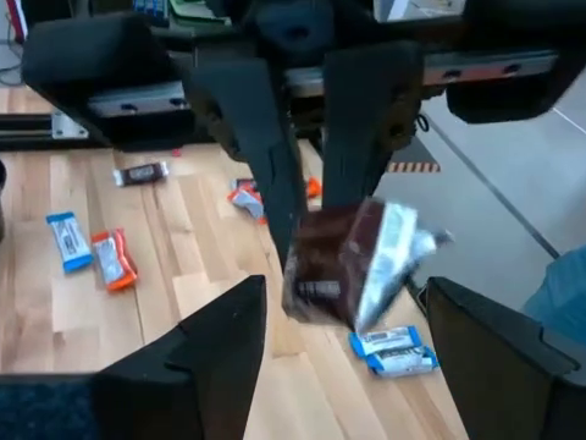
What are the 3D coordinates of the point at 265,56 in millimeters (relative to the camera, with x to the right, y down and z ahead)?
(-9, -54, 132)

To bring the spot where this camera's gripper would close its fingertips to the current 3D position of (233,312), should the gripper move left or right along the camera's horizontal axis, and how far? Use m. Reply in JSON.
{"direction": "left", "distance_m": 0.028}

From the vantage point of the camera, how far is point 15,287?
0.458m

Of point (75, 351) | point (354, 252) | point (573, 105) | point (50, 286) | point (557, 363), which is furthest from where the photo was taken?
point (573, 105)

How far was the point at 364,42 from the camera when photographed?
0.127 meters

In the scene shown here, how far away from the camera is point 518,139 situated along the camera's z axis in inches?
118.68

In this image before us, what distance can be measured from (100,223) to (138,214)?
5.0 centimetres

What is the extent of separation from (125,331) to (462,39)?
443mm

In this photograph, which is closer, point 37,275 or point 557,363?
point 557,363

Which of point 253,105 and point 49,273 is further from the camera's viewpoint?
point 49,273

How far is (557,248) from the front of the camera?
2162mm

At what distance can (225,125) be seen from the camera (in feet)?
0.446

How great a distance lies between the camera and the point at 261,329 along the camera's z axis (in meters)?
0.100

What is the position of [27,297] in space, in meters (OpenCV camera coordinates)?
(-0.297, 0.087, 0.453)

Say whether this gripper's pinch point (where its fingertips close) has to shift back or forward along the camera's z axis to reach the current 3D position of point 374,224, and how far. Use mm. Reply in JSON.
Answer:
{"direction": "back", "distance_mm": 27}

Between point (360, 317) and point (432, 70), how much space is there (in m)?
0.094

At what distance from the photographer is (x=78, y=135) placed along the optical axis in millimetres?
632

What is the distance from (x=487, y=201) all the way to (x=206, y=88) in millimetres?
2530

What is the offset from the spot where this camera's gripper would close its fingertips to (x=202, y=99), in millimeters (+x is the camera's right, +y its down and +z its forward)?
(-44, -58, 18)

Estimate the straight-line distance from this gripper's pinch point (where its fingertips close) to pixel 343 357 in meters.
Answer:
0.403

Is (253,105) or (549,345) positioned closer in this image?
(549,345)

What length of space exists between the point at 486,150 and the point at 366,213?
3.056 meters

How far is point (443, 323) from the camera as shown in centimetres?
9.3

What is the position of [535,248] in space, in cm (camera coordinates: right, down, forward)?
(135.0, 15.9, 212.1)

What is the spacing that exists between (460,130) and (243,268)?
2825 millimetres

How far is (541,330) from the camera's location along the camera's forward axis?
7.2cm

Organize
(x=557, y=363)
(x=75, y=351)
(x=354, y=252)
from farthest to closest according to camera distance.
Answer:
(x=75, y=351) > (x=354, y=252) > (x=557, y=363)
